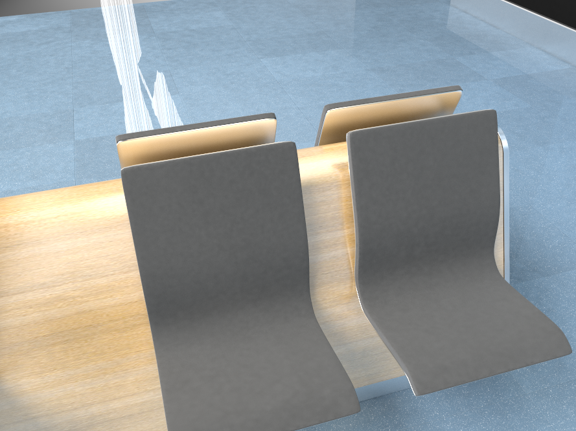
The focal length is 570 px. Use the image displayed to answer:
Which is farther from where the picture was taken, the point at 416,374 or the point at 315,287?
the point at 315,287

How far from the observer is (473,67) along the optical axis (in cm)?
448

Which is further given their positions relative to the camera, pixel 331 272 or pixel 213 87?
pixel 213 87

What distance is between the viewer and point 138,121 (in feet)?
8.58

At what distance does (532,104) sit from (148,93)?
2.61m

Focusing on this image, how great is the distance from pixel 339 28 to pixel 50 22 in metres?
2.82

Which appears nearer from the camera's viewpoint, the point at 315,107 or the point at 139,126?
the point at 139,126

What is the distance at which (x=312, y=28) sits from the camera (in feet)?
17.4

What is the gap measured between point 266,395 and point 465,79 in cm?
342

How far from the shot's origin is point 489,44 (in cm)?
489

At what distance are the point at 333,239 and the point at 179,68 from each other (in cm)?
317

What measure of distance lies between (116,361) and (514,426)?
1289 millimetres

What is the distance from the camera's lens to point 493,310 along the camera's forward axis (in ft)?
5.83

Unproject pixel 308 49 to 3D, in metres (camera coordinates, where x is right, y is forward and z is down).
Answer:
(0.17, 4.86, -1.40)

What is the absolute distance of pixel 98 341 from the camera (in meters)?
1.67

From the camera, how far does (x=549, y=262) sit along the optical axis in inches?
101

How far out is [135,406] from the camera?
1747 mm

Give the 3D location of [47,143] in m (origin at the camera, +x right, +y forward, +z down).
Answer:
(-1.49, 3.53, -0.45)

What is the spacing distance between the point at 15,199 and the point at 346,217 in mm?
968

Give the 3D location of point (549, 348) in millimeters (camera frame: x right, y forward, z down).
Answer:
(741, 1652, 378)

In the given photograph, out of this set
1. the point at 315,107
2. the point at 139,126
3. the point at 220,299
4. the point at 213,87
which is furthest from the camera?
the point at 213,87

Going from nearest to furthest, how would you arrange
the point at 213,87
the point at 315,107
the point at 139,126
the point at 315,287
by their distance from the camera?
the point at 315,287 → the point at 139,126 → the point at 315,107 → the point at 213,87

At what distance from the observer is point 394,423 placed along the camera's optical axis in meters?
1.91
